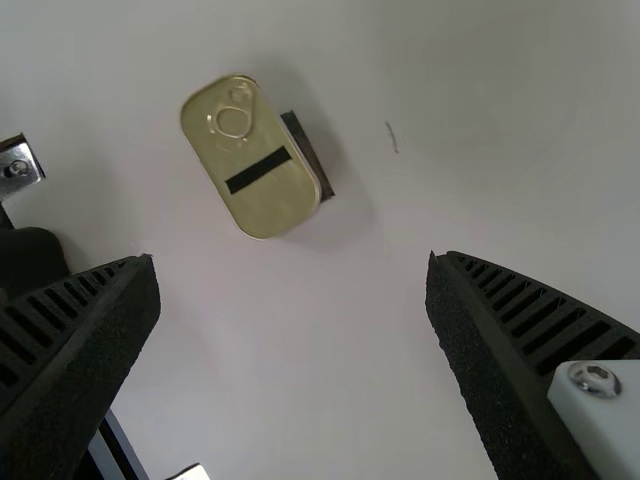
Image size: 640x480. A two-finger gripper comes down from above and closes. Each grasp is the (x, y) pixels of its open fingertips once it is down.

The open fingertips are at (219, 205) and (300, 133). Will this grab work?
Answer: Yes

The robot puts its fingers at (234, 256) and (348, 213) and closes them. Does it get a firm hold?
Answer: No

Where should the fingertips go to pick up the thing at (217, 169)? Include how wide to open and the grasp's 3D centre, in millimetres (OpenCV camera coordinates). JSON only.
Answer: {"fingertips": [[209, 195], [308, 136]], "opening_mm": 79, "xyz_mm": [-42, -50, 268]}

